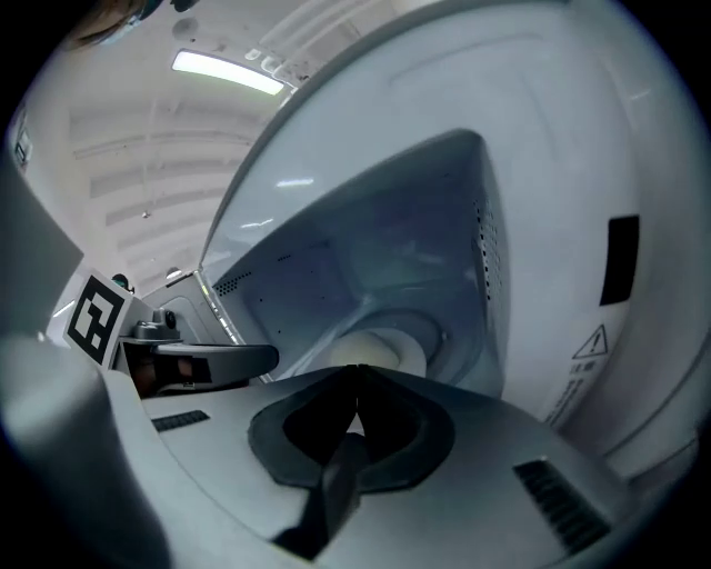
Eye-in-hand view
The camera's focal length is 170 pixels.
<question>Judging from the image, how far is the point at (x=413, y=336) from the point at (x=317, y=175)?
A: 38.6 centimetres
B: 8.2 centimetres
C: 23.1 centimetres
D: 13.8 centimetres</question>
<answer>C: 23.1 centimetres</answer>
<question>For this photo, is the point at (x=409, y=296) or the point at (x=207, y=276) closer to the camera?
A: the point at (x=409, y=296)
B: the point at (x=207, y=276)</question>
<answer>B: the point at (x=207, y=276)</answer>
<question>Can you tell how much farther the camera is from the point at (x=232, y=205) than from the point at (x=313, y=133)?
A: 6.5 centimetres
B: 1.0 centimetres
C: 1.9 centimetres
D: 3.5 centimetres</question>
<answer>D: 3.5 centimetres</answer>
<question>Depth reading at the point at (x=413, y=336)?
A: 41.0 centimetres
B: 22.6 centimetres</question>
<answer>B: 22.6 centimetres</answer>
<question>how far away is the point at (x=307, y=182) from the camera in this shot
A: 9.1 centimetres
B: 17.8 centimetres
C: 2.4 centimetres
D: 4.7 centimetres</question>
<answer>D: 4.7 centimetres</answer>
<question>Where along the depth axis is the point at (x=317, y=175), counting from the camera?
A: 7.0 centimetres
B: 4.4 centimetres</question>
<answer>B: 4.4 centimetres</answer>
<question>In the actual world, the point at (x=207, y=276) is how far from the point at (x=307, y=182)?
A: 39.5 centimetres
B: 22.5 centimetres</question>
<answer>B: 22.5 centimetres</answer>
